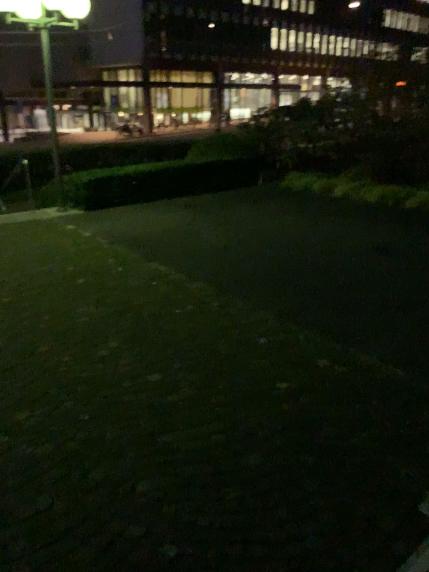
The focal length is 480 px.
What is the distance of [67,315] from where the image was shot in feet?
15.0

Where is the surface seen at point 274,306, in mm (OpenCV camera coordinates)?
(618, 266, 4840)

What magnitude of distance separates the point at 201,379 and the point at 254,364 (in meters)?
0.47

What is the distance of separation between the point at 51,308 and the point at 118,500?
2.68 metres

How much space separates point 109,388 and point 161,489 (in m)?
1.05

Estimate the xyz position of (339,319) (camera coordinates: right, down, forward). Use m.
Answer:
(1.19, 0.38, 4.53)

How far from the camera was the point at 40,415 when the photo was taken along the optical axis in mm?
3123

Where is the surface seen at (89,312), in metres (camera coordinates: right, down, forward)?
(-1.20, 0.32, 4.62)

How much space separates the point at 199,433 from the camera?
294cm

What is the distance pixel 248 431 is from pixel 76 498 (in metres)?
1.06

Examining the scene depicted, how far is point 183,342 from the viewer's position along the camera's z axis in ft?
13.4

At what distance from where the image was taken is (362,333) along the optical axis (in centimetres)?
426

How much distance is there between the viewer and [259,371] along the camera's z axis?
3.64 meters

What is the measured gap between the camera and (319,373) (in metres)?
3.63

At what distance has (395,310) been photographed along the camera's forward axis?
4.68 meters

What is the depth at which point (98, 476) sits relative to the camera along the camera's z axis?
8.61ft
